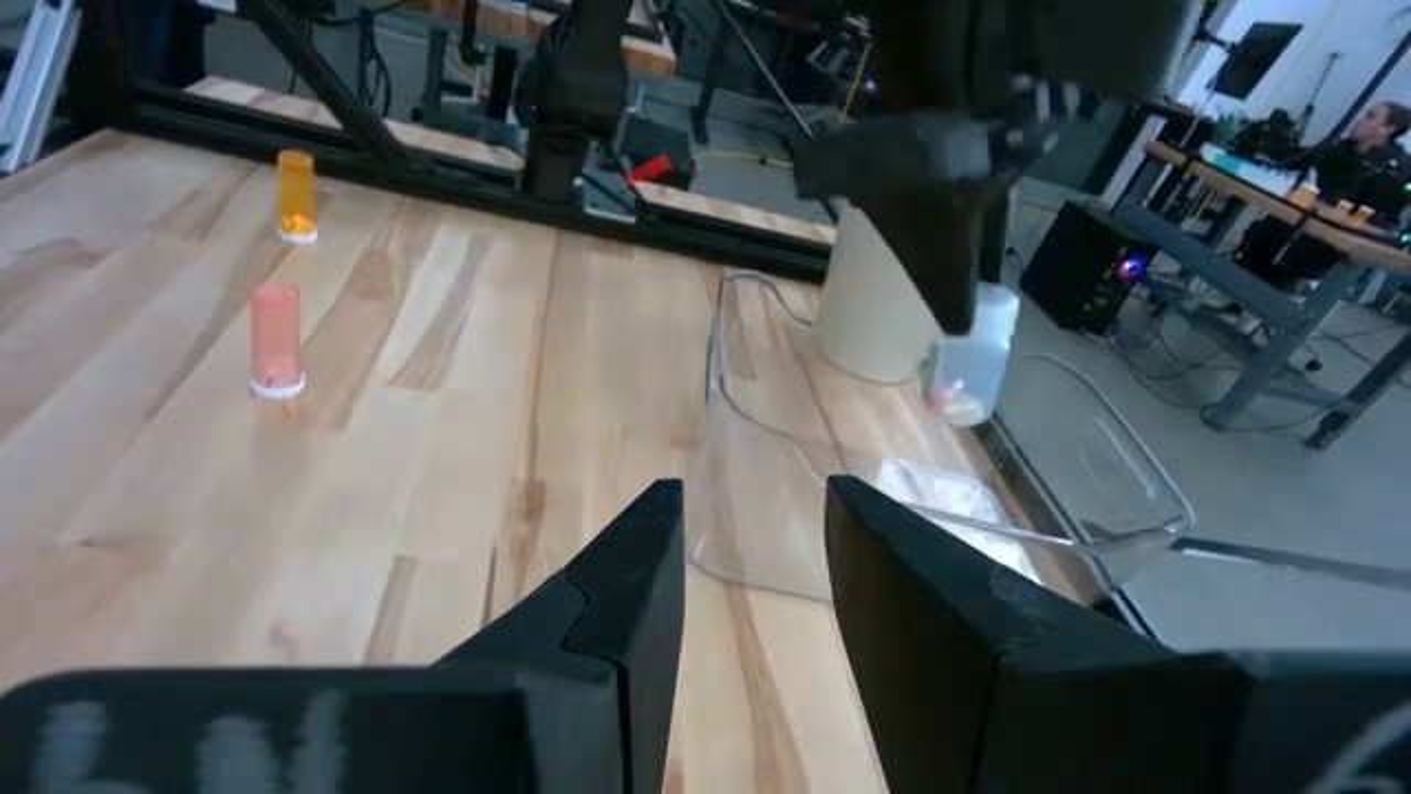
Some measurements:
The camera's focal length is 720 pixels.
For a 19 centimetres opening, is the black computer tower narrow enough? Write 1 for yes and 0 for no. 0
